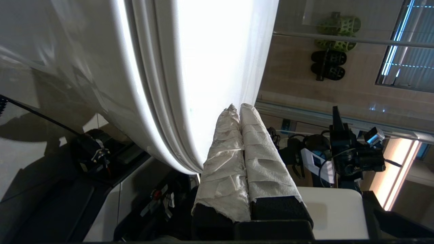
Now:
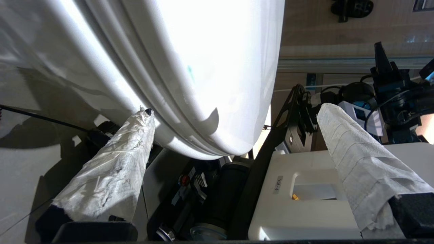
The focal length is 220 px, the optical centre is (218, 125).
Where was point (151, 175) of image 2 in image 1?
[129, 183]
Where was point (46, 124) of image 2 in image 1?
[40, 122]
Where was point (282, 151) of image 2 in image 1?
hidden
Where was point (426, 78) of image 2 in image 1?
[368, 141]
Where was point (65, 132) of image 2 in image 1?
[55, 132]
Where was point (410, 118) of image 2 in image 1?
[354, 171]
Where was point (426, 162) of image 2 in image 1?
[350, 204]
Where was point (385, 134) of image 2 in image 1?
[336, 182]
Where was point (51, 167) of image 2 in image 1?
[32, 162]
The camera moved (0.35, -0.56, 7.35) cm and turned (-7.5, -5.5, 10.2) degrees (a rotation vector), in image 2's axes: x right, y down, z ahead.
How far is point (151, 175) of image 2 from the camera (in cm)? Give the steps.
Same point in image 1: (129, 183)
Lens distortion: small
Corrected for the turn = (129, 183) rotated by (7.5, 5.5, -10.2) degrees = (163, 164)
Parallax in x = 163 - 151 = 12 px
Pixels from centre = 163 - 218 = -55 px
Depth = (focal length * move right - pixels from centre * move ahead) / parallax = (220 * 0.35 - (-55) * 7.35) / 12 = (77 - (-404.25)) / 12 = 481.25 / 12 = 40.1 cm
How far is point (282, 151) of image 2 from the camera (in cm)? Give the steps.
Same point in image 1: hidden, so can't triangulate
Depth by eye ≈ 48.3 cm
